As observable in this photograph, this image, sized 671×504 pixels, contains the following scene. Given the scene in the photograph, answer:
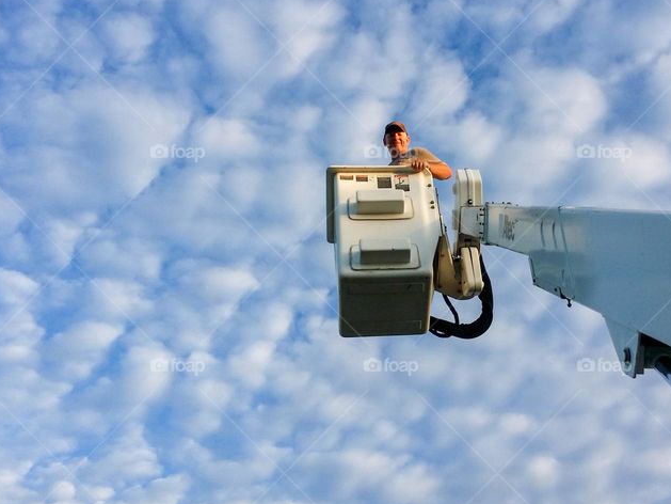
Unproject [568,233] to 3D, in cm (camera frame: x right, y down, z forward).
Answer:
(137, -11, 414)

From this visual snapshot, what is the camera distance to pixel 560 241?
4.27 metres

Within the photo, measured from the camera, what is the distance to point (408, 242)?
4874 millimetres

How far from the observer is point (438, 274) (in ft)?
18.3

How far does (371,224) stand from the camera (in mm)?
4978

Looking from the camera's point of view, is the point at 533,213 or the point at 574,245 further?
the point at 533,213

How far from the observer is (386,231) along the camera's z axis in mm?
4971

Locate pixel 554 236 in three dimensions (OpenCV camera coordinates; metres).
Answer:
(1.37, -0.10, 4.41)

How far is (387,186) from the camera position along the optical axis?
5.31 meters

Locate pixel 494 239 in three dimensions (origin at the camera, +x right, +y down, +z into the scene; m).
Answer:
(1.28, -0.10, 5.71)

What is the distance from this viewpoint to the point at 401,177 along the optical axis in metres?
5.34

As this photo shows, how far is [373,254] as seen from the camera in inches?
189

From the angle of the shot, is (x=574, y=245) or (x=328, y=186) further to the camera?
(x=328, y=186)

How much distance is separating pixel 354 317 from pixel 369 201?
88 cm

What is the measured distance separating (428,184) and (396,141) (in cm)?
117

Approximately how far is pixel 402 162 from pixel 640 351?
112 inches

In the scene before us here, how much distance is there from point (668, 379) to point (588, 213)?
0.94 meters

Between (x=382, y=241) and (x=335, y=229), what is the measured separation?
432 millimetres

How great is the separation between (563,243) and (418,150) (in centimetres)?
184

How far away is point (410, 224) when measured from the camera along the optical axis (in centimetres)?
503
